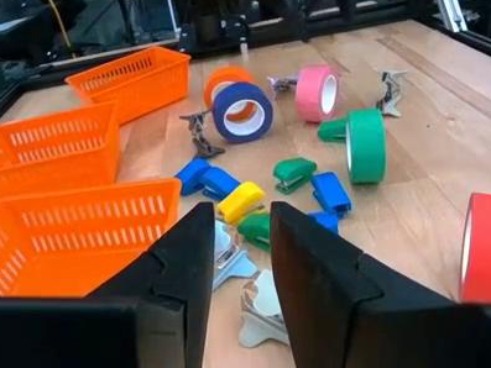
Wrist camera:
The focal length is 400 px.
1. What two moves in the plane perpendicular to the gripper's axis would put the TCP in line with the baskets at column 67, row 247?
121 mm left, 132 mm down
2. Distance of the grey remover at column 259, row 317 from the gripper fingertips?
~148 mm
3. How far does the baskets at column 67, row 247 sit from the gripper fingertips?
~256 mm
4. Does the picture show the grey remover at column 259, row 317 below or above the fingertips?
below
